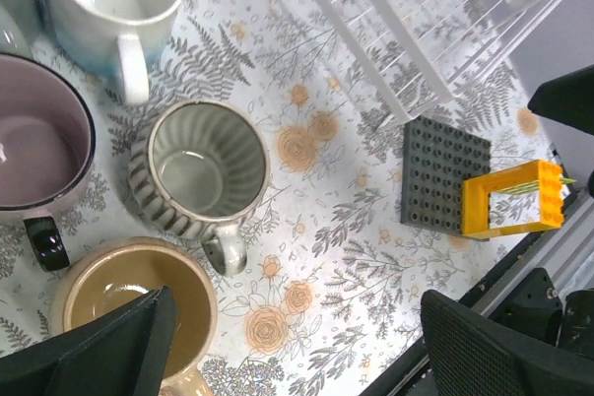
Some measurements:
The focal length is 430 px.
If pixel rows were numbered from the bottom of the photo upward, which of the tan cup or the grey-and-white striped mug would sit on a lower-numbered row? The tan cup
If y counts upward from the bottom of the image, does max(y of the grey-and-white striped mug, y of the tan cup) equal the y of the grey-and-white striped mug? Yes
